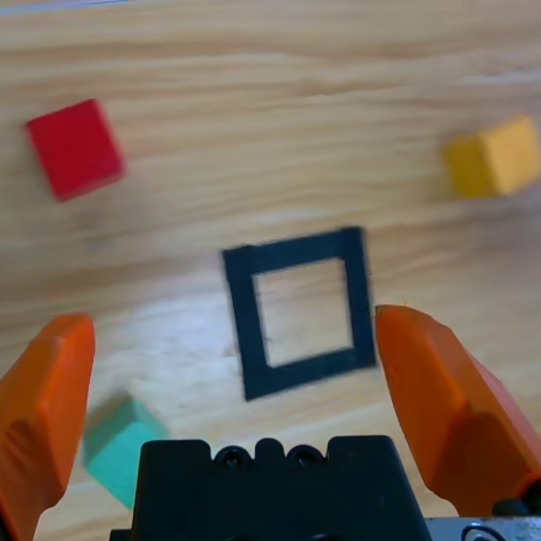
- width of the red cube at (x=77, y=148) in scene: 0.04m
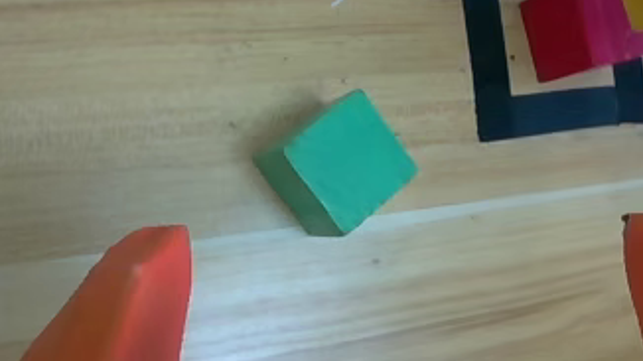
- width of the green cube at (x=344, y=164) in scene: 0.05m
